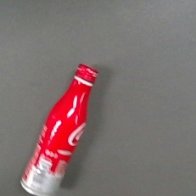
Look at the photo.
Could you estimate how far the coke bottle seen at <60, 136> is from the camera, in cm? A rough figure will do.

43 cm

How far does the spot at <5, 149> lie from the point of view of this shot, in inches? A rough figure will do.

19 in

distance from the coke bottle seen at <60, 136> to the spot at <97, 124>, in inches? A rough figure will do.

3 in

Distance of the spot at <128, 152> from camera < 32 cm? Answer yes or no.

No

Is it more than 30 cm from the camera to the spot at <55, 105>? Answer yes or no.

Yes

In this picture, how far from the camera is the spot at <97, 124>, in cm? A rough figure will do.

47 cm

